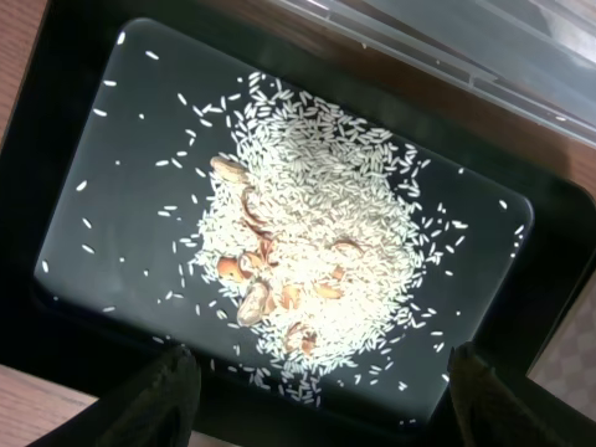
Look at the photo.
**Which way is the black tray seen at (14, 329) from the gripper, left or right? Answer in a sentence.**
To grasp the black tray seen at (14, 329), the jaws have to slide left.

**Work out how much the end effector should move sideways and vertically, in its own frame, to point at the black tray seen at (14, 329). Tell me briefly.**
Move 0.15 metres to the left and 0.06 metres down.

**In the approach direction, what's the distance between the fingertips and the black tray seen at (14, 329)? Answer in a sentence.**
For the fingertips to be even with the black tray seen at (14, 329), the arm must advance 0.09 metres.

